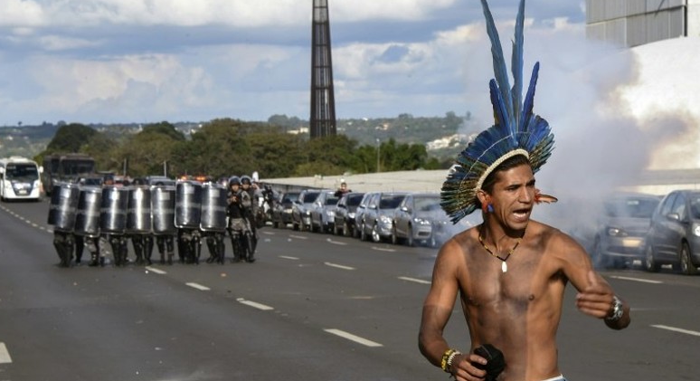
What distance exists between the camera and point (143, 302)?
21015 millimetres

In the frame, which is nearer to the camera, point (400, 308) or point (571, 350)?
point (571, 350)

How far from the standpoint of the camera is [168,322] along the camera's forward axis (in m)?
18.0

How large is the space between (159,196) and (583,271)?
987 inches

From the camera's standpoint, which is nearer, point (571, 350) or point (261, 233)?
point (571, 350)

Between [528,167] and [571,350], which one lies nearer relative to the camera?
[528,167]

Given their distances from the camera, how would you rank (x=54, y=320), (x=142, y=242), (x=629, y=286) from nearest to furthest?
1. (x=54, y=320)
2. (x=629, y=286)
3. (x=142, y=242)

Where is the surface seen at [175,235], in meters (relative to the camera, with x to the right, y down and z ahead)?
(-3.72, 0.97, 32.19)

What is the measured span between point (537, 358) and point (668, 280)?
19.8 metres

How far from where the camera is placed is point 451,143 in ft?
134

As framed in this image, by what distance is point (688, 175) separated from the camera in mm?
48250

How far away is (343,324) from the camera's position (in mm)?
17468

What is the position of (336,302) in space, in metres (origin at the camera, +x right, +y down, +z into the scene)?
(-0.18, 1.54, 20.64)

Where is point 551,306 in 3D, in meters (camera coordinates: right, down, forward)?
(0.80, 0.46, 6.02)

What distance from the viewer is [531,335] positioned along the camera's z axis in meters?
5.95

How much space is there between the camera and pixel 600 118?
1329 inches

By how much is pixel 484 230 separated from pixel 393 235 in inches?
1472

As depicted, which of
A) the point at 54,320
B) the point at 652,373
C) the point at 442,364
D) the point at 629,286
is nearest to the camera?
the point at 442,364

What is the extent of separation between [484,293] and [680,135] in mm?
38079

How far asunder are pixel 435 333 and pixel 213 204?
2455 cm

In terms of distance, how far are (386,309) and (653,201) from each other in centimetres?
1368

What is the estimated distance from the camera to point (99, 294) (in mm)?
22484

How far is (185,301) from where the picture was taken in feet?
69.1
